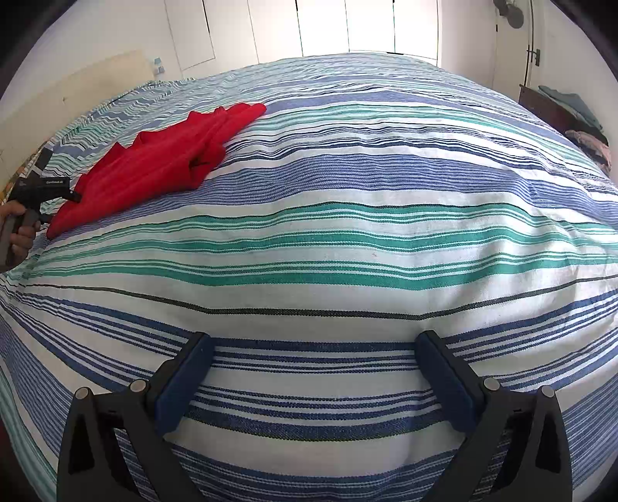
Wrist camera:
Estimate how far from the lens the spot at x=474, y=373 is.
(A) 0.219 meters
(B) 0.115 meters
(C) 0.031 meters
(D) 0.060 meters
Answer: D
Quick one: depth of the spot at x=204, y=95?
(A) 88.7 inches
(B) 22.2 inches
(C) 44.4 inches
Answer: B
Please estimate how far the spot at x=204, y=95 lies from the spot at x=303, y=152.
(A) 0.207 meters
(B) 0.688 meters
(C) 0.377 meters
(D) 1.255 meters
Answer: B
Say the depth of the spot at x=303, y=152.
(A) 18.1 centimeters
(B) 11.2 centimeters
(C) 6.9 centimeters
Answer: A
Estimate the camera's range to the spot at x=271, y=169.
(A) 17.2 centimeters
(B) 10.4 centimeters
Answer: A
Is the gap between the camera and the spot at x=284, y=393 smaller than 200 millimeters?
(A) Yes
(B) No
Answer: A
